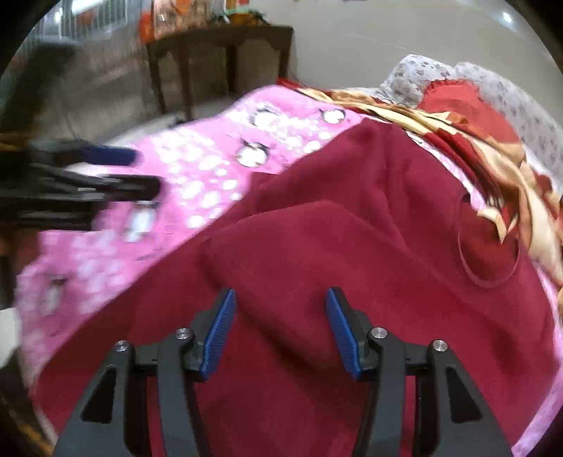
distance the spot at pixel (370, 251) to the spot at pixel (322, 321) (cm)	5.9
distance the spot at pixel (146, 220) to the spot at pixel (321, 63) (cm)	152.9
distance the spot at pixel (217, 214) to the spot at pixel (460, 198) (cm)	22.2
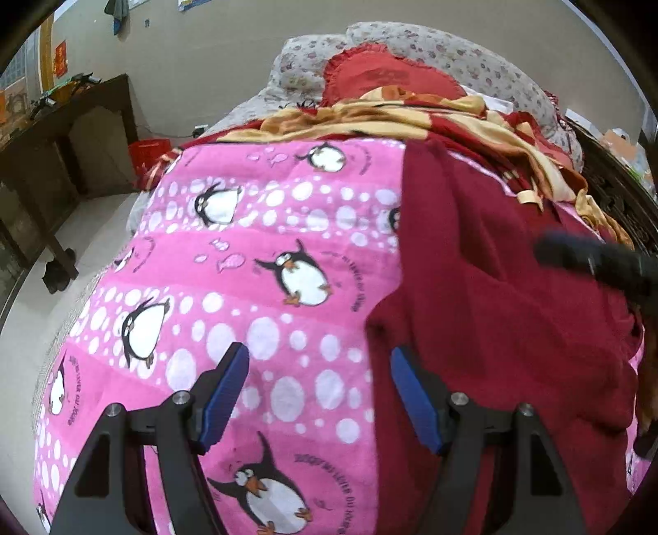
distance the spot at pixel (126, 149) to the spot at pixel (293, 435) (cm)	168.7
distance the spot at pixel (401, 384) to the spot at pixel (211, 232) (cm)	18.6
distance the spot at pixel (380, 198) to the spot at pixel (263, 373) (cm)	16.6
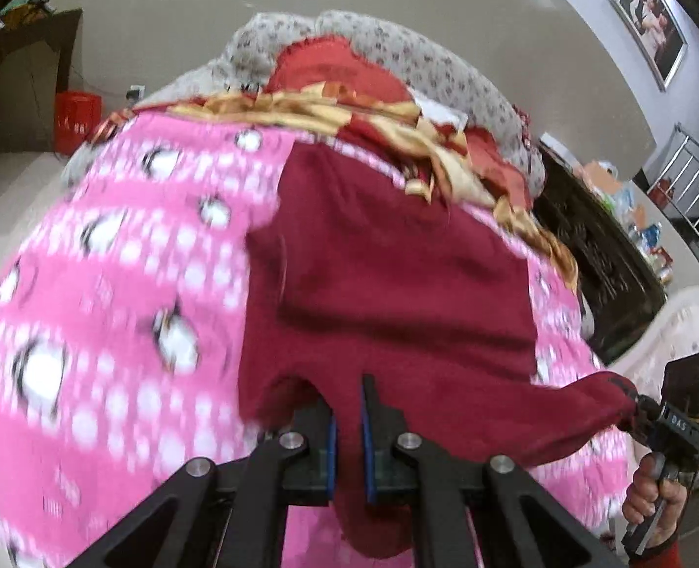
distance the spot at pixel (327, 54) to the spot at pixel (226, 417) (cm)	88.9
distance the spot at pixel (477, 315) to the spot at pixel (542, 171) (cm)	117.9
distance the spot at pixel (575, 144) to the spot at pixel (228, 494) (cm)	202.2
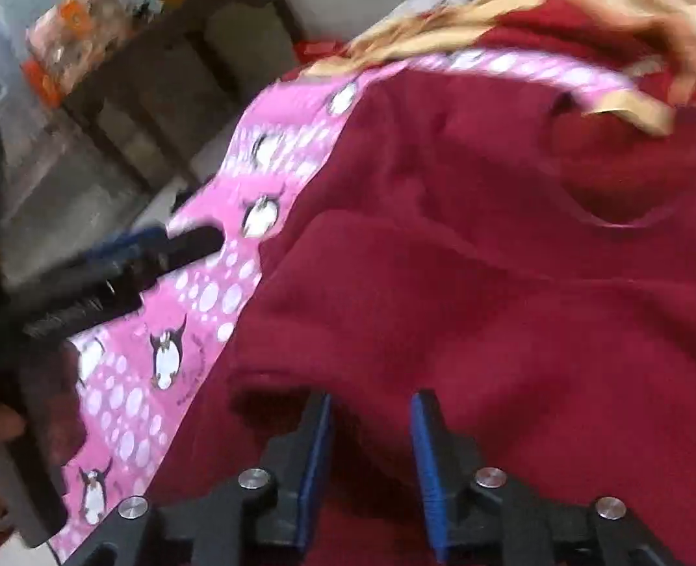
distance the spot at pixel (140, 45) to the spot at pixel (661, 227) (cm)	155.4
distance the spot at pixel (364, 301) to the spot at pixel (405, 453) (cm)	6.4
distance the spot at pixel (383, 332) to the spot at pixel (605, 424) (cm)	9.4
